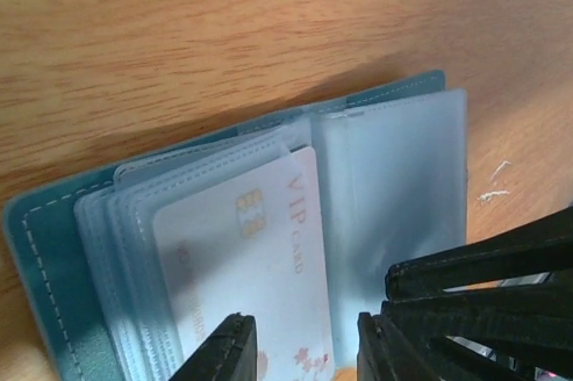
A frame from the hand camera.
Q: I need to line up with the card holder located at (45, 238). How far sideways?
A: Left 52 mm.
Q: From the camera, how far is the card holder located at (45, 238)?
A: About 89 mm.
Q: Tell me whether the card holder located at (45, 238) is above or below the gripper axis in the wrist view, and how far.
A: Up 22 mm.
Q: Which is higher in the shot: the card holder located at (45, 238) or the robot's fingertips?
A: The card holder located at (45, 238).
